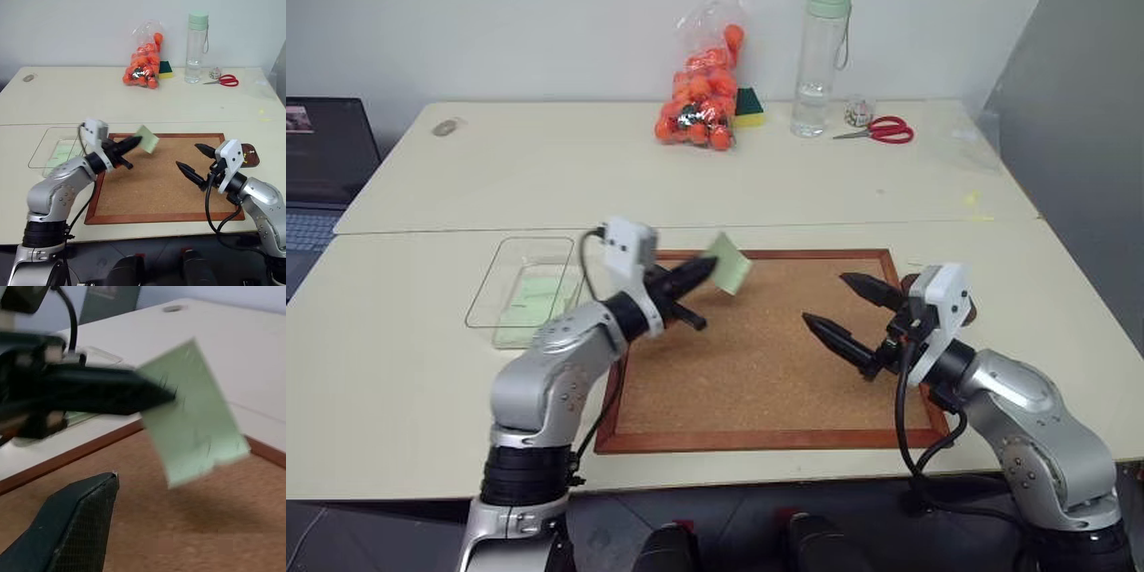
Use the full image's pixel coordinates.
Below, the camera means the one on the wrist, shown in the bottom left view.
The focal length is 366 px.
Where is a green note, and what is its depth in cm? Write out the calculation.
Position in the image: (192, 412)
Opposite edges: (154, 359), (210, 470)
Apparent size = √((210 - 154)² + (470 - 359)²) = 124 px
True size ≈ 7.7 cm
Depth = focal length · true size / apparent size = 366 · 7.7 / 124 = 22.7 cm
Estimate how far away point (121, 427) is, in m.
0.387
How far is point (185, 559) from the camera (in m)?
0.226
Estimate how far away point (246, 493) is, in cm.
27.5
